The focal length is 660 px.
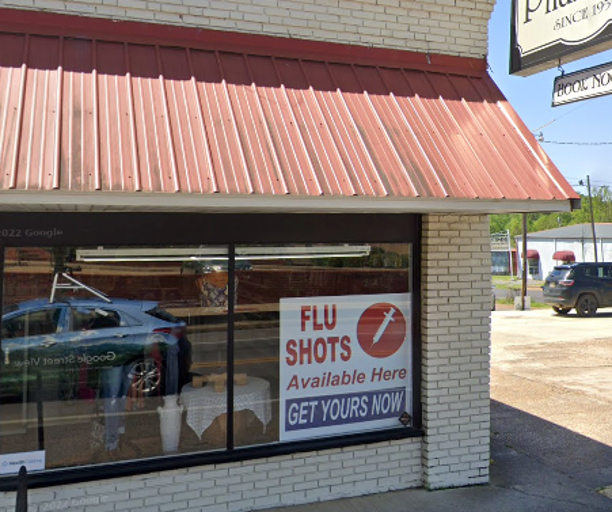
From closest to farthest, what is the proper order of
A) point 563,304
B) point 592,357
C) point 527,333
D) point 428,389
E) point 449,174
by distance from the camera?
point 449,174, point 428,389, point 592,357, point 527,333, point 563,304

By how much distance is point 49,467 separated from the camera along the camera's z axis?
17.5 feet

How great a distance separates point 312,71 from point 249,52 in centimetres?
60

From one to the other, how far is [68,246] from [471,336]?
3.70 m

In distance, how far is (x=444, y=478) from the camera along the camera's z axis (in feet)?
20.7

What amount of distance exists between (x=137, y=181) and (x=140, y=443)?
2391 millimetres

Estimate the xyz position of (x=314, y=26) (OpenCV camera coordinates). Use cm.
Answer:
(8, -217, 606)

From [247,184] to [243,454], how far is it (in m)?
2.44

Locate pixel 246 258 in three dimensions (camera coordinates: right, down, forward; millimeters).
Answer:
(-514, 16, 5737)

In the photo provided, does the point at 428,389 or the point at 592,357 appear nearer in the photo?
the point at 428,389

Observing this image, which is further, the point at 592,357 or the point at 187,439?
the point at 592,357

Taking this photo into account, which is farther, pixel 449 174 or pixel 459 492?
pixel 459 492

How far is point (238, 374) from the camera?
580 cm

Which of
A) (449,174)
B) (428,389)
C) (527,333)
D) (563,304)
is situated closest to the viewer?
(449,174)

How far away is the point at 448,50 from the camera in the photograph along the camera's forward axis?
21.3 feet

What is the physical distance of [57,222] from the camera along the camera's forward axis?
517 centimetres

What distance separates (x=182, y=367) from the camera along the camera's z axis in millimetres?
5908

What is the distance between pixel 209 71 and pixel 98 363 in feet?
8.58

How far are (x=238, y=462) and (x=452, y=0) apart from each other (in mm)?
4844

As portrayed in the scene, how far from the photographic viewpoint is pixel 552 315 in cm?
2454

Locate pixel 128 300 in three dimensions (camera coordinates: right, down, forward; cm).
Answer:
(-148, 36, 559)

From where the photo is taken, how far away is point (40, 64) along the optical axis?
16.5 ft

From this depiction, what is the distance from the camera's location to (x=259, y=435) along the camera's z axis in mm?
5894
